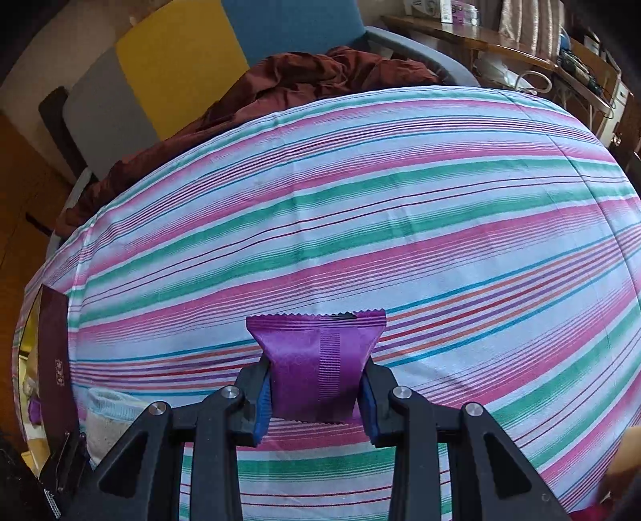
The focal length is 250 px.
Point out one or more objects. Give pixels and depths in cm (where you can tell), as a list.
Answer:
- sock (108, 425)
- purple snack packet (317, 360): 9.0 cm

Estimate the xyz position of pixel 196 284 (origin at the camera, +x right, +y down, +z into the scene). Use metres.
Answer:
(-0.092, 0.004, 0.176)

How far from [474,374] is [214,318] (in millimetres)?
171

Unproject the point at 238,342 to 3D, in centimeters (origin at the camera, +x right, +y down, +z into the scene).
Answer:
(-4.9, 4.0, 15.0)

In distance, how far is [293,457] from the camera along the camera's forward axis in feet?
0.38

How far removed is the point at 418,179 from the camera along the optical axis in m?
0.17

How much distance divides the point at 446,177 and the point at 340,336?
15.8 cm

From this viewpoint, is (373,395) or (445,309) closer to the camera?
(373,395)

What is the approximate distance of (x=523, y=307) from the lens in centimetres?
11.6

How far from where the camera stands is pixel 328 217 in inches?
6.76

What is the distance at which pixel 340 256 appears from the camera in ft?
0.52

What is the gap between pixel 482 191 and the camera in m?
0.15

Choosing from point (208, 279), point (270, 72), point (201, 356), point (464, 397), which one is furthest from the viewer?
point (270, 72)

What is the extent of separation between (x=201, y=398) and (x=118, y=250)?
211 mm

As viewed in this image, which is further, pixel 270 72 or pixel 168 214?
pixel 270 72

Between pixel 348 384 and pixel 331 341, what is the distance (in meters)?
0.02

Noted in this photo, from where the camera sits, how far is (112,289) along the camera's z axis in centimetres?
20.1

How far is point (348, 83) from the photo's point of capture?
33.0cm
